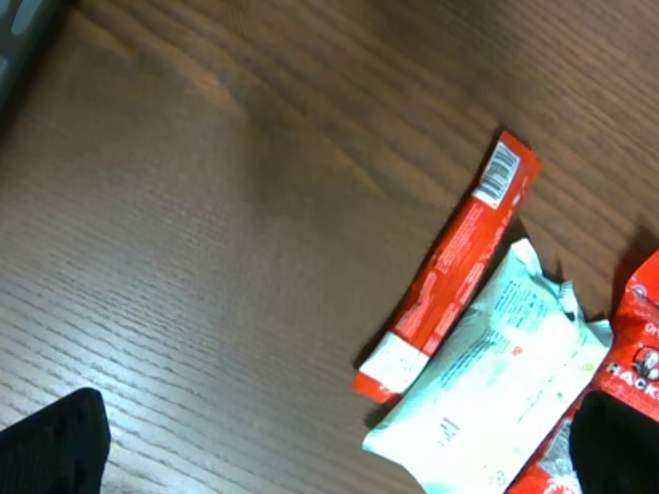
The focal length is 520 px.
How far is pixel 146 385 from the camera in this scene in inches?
10.01

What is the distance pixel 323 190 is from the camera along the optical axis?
26.3 centimetres

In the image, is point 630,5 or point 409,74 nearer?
point 409,74

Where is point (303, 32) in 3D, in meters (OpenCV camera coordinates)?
(-0.013, -0.107, 0.257)

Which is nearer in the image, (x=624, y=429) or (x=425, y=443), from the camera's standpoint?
(x=624, y=429)

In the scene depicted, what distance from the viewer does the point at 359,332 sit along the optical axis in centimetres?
27.1

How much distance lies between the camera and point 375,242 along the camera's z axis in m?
0.270

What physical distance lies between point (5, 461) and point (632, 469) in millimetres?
88

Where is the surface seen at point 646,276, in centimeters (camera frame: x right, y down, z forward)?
(17.2, 1.6, 27.9)

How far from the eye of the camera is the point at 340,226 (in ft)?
0.873

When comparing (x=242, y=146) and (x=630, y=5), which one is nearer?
(x=242, y=146)

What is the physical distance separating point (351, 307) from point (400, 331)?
1.07 inches

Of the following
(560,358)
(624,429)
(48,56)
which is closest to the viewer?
(624,429)

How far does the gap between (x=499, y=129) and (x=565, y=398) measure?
0.146m

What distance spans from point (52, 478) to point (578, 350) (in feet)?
0.831

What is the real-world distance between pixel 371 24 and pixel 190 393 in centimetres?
20.6

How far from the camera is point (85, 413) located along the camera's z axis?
0.090m

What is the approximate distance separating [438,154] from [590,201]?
0.311 ft

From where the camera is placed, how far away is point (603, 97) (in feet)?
0.947

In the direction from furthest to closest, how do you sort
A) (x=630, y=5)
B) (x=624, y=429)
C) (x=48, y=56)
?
(x=630, y=5) > (x=48, y=56) > (x=624, y=429)

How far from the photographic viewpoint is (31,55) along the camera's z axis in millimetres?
234

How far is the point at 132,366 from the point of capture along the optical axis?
252 mm

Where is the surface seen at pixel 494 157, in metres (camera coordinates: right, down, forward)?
(0.086, -0.046, 0.268)
